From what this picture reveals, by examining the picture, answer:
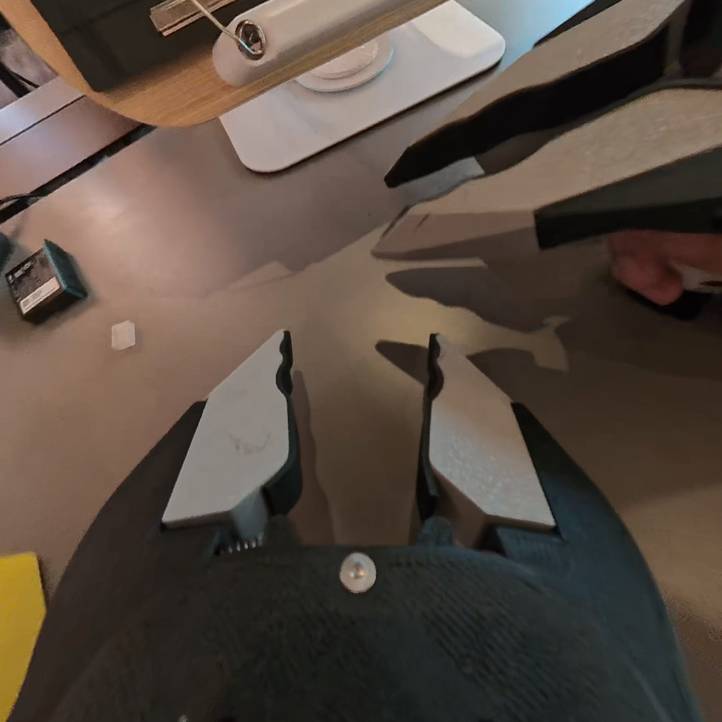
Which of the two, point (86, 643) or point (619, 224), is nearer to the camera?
point (86, 643)

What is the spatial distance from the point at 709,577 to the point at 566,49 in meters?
0.198

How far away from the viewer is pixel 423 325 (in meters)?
0.171

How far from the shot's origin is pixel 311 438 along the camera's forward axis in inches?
6.25

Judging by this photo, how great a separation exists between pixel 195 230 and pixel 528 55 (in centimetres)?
21.4

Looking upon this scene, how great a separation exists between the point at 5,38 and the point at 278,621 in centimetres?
399.3

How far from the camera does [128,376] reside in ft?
0.614

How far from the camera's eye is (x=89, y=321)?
0.206 metres

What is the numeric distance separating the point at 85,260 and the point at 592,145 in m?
0.306

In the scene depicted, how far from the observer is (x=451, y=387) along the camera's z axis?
0.097 meters

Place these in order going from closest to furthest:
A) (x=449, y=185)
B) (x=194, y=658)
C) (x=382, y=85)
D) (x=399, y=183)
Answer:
(x=194, y=658) < (x=399, y=183) < (x=449, y=185) < (x=382, y=85)

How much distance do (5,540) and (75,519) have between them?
0.041 meters

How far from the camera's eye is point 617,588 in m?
0.052

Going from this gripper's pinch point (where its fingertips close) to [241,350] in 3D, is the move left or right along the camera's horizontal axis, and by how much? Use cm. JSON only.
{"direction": "left", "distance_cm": 7.1}

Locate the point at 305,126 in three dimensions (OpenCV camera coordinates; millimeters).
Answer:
(-43, -183, 237)

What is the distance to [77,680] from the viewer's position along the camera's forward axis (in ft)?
0.138

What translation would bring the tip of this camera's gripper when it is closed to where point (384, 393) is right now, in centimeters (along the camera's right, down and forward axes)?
(1.3, 3.2, 0.8)

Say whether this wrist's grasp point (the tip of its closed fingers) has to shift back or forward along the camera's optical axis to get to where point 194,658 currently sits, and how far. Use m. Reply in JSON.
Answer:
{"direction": "back", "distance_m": 0.111}

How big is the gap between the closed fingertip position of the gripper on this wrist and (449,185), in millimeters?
128

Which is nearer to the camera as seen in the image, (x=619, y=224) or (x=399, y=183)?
(x=619, y=224)

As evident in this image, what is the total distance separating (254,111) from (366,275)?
191 millimetres

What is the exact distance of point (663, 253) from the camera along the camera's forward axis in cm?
10.9

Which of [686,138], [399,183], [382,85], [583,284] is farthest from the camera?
[382,85]

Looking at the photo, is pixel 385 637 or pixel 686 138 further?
pixel 686 138

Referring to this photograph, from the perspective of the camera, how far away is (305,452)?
0.513 ft

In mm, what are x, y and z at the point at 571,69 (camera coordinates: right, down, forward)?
(65, -91, 94)

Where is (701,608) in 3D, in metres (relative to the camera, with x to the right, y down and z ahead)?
(0.129, 0.094, 0.115)
